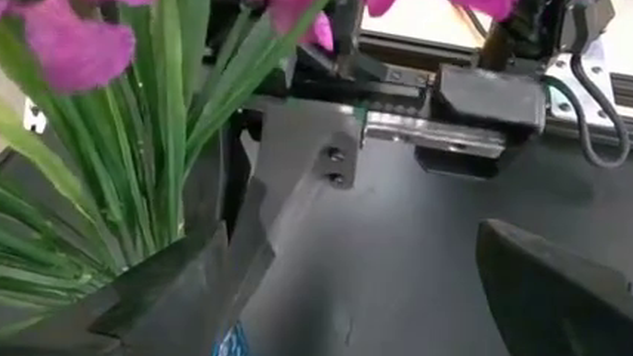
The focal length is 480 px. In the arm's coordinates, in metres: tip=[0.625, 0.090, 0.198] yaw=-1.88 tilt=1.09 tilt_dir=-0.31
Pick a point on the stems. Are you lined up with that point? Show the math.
Stems: at (133, 173)
Where the gripper would land if it went straight down: below the image
Gap right in the image ≈ -0.059 m
Gap up in the image ≈ 0.020 m
Image right, in the arm's axes = (cos(yaw), sin(yaw)) = (cos(-1.88), sin(-1.88)) = (-0.304, -0.953)
Image up, in the arm's axes = (-sin(yaw), cos(yaw)) = (0.953, -0.304)
Move = gap right × image right + gap up × image up = -0.059 × (-0.304, -0.953) + 0.020 × (0.953, -0.304) = (0.037, 0.050) m
Target = tip + move = (0.625, 0.090) + (0.037, 0.050) = (0.662, 0.140) m
Distance to move = √(0.037² + 0.050²) = 0.062 m
Lined up (within 0.02 m)? 0.062 ≥ 0.02, so no
